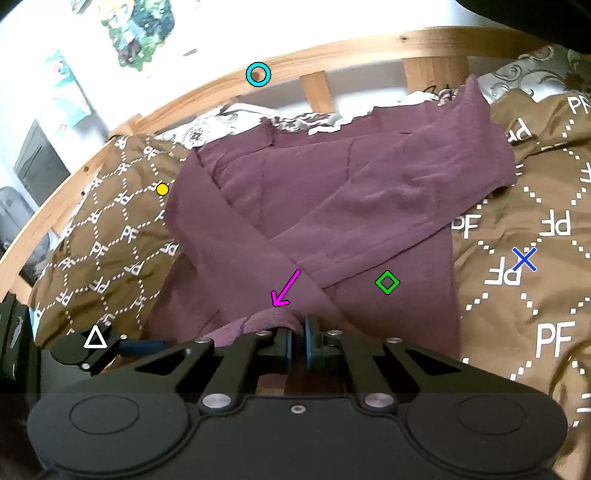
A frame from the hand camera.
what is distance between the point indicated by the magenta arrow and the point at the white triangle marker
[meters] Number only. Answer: 0.195
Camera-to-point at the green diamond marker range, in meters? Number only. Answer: 0.243
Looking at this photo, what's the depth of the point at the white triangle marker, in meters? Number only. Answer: 0.215
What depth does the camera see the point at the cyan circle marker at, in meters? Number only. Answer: 0.447
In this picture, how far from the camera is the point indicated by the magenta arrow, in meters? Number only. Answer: 0.265
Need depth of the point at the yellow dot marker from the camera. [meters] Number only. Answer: 0.453
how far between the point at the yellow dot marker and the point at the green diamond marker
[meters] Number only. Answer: 0.418
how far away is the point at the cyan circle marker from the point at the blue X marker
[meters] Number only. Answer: 0.521
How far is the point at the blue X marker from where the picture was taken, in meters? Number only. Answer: 0.177
